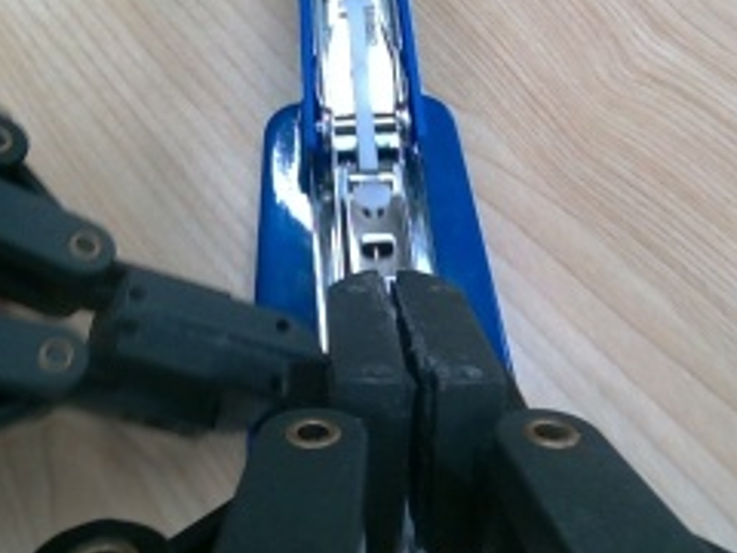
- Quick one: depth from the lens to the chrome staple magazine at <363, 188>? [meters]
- 0.13 m, roughly.
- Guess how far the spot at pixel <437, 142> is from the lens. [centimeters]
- Approximately 16 cm.
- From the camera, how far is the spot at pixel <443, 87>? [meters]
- It's 0.19 m away.
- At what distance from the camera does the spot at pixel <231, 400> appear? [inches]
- Looks like 4 in.
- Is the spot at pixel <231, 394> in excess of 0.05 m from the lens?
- yes
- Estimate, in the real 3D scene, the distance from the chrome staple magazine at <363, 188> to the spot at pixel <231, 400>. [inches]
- Just about 2 in.
